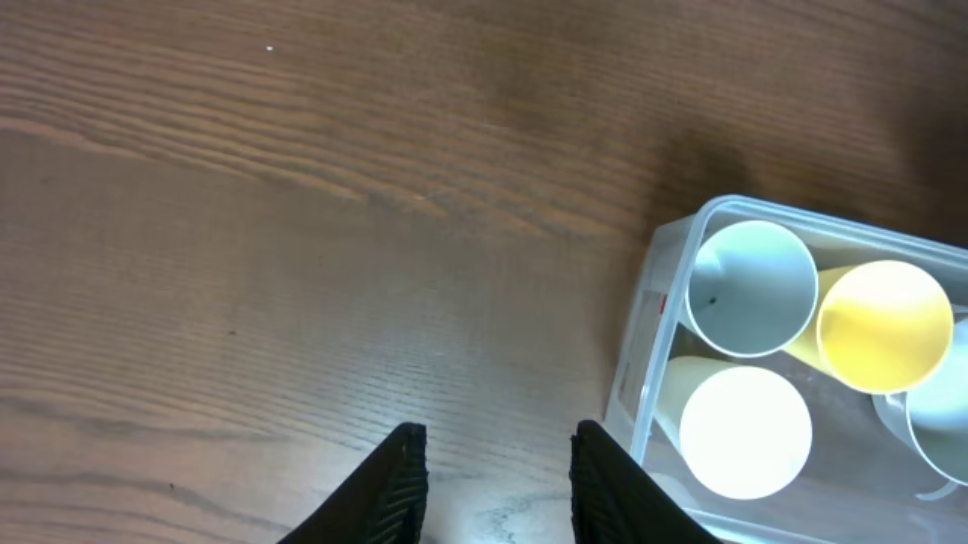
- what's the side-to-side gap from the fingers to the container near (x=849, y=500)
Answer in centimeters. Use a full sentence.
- Lining my fingers up with the container near (x=849, y=500) takes a sideways move of 28.1 centimeters right.
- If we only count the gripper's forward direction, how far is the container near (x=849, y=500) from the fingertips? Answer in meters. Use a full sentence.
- The approach depth from the fingertips to the container near (x=849, y=500) is about 0.190 meters.
